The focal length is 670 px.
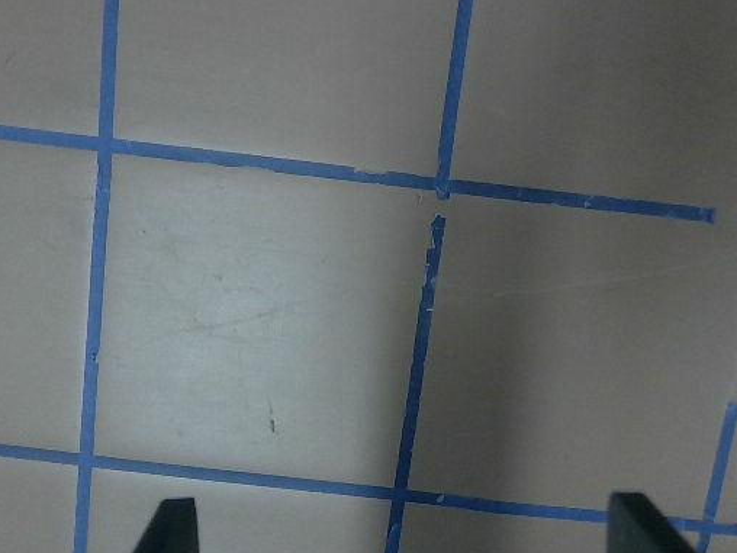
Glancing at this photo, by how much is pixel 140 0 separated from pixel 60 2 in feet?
0.179

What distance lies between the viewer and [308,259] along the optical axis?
0.485 metres

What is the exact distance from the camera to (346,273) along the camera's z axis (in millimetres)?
488

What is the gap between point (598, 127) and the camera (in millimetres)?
473

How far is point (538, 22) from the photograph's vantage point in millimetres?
459

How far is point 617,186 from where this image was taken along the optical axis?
0.482m

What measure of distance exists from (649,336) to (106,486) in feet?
1.398

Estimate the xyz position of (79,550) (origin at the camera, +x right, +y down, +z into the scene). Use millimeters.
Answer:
(-227, 216, 524)

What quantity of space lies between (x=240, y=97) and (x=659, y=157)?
0.977 feet

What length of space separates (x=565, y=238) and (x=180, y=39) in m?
0.304

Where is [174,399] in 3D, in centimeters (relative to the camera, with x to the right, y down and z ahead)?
(-14.6, 9.3, 50.3)

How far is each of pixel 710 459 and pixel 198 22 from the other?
0.496 metres

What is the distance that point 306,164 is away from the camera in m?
0.472

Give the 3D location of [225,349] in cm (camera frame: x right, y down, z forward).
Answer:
(-10.6, 5.4, 49.6)

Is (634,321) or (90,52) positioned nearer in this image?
(90,52)

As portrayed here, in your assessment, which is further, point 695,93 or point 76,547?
point 76,547

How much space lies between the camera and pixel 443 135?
47.2 cm

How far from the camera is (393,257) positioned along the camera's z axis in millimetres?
487

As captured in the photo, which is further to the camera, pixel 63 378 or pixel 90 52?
pixel 63 378

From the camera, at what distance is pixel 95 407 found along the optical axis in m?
0.502

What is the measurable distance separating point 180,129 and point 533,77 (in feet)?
0.815
